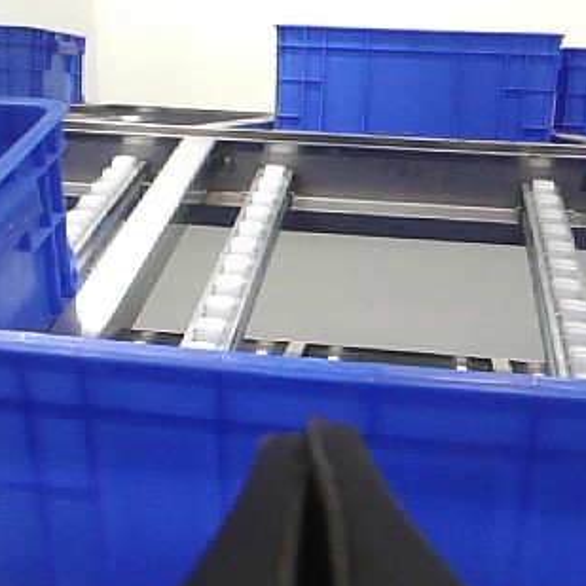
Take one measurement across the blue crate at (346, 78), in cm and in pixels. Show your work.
Physical size ≈ 38.2 cm
Edge pixels: (280, 79), (555, 88)
Apparent size = √((555 - 280)² + (88 - 79)²) = 275 px
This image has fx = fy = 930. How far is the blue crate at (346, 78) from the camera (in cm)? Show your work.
Distance from the camera = focal length × physical size / apparent size = 930 × 38.2 / 275 = 129.2 cm
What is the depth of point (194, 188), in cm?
94.3
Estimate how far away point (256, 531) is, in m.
0.09
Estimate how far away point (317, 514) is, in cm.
9.3
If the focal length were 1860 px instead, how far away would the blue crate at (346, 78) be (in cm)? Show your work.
Distance from the camera = focal length × physical size / apparent size = 1860 × 38.2 / 275 = 258.4 cm
